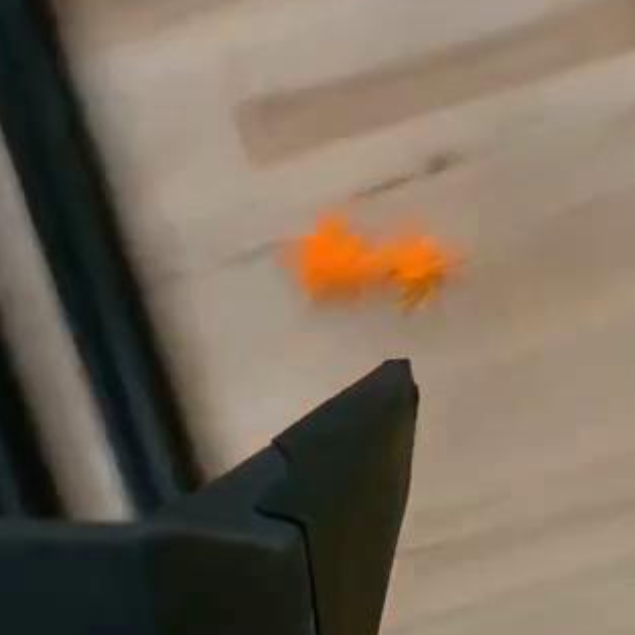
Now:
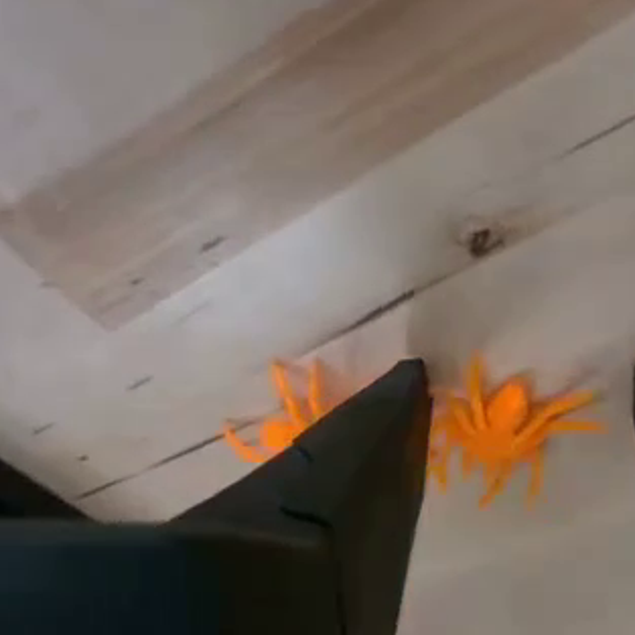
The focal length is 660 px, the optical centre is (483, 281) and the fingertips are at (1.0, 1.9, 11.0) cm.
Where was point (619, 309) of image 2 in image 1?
[493, 215]
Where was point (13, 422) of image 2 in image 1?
[159, 217]
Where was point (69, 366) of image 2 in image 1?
[221, 187]
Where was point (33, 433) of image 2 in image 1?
[167, 225]
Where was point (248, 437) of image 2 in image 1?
[288, 251]
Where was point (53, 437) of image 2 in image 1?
[177, 231]
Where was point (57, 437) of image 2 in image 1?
[179, 232]
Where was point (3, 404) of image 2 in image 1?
[161, 205]
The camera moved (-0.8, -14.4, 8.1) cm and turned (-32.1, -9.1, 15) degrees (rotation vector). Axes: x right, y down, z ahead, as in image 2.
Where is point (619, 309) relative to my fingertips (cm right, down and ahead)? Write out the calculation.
Match in image 1: (493, 215)
Lens distortion: small
With the camera's turn undone = (493, 215) rotated by (32.1, 9.1, -15) degrees = (536, -248)
Disparity in y = -248 - 309 = -557 px
Pixels from centre = -248 - 281 = -529 px
Depth = (focal length × move down - pixels from centre × move ahead) / disparity = (660 × (-14.4) - (-529) × 8.1) / (-557) = (-9504 - (-4284.9)) / (-557) = -5219.1 / (-557) = 9.4 cm
Right of the camera = (x - centre x) × depth / focal length = (619 - 483) × 9.4 / 660 = 1.9 cm
Down from the camera = (y - centre y) × depth / focal length = (309 - 281) × 9.4 / 660 = 0.4 cm
From the fingertips = (right, down, depth) - fingertips = (1.9, 0.4, 9.4) - (1.0, 1.9, 11.0) = (0.9, -1.5, -1.6) cm
Between the fingers? no
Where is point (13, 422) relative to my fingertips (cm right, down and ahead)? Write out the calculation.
Match in image 1: (159, 217)
Lens distortion: small
With the camera's turn undone = (159, 217) rotated by (32.1, 9.1, -15) degrees = (174, -105)
Disparity in y = -105 - 422 = -527 px
Pixels from centre = -105 - 281 = -386 px
Depth = (focal length × move down - pixels from centre × move ahead) / disparity = (660 × (-14.4) - (-386) × 8.1) / (-527) = (-9504 - (-3126.6)) / (-527) = -6377.4 / (-527) = 12.1 cm
Right of the camera = (x - centre x) × depth / focal length = (13 - 483) × 12.1 / 660 = -8.6 cm
Down from the camera = (y - centre y) × depth / focal length = (422 - 281) × 12.1 / 660 = 2.6 cm
From the fingertips = (right, down, depth) - fingertips = (-8.6, 2.6, 12.1) - (1.0, 1.9, 11.0) = (-9.6, 0.7, 1.1) cm
Between the fingers? no
